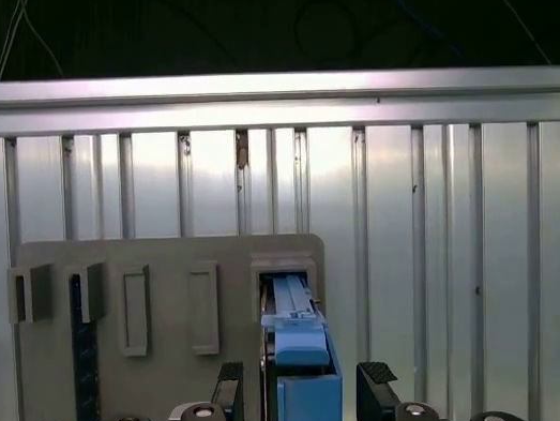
In the depth comparison of the spot at pixel x=252, y=98 and the spot at pixel x=39, y=56, the closer one is the spot at pixel x=252, y=98.
The estimated depth of the spot at pixel x=300, y=377 from the camera is 13.5 cm.
The range from the camera to the spot at pixel x=442, y=297 is 29.7 cm.
Of the spot at pixel x=487, y=215 and the spot at pixel x=374, y=49, the more distant from the viewpoint is the spot at pixel x=374, y=49.
The estimated depth of the spot at pixel x=184, y=341 from the camera is 28.4 cm.
The estimated distance from the spot at pixel x=487, y=215 to the spot at pixel x=184, y=341 is 22.5 cm.
